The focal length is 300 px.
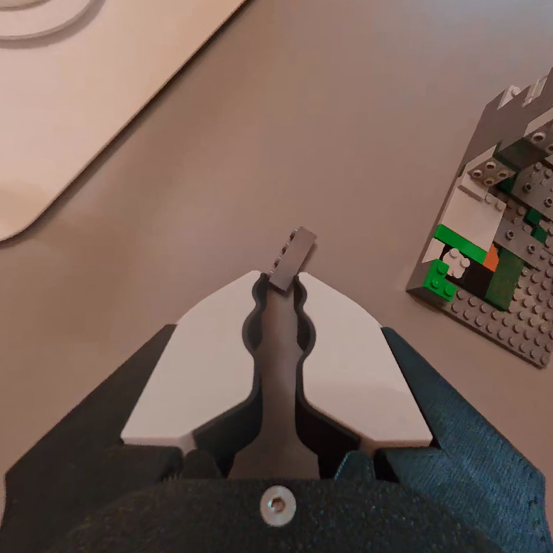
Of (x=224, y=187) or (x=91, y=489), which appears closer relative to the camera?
(x=91, y=489)

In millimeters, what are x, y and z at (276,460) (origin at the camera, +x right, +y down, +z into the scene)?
(0, 87, 137)

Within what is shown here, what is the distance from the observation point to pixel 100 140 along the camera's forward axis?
0.141 metres

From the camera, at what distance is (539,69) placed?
20.2 cm

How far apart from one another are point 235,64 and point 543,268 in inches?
8.15

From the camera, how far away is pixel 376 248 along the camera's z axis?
0.534 ft

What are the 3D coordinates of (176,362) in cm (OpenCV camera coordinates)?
(-2.7, 2.3, 7.9)

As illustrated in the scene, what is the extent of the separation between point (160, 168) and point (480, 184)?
16.9 centimetres

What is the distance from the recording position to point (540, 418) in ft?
0.543

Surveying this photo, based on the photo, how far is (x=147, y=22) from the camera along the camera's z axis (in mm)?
153

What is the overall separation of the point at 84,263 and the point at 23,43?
0.098 meters

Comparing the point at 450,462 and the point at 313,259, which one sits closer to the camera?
the point at 450,462

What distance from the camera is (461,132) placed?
184mm

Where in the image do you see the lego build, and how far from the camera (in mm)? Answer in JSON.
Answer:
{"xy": [531, 218], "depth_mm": 177}

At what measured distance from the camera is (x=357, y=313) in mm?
99

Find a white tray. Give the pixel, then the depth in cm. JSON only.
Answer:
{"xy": [156, 65], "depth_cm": 15.1}

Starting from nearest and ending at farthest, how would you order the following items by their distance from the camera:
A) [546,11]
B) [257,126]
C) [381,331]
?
[381,331] → [257,126] → [546,11]

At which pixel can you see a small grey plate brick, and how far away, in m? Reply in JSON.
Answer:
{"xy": [291, 259], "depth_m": 0.147}

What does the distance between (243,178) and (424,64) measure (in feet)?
0.429

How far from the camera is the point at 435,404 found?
0.225 ft
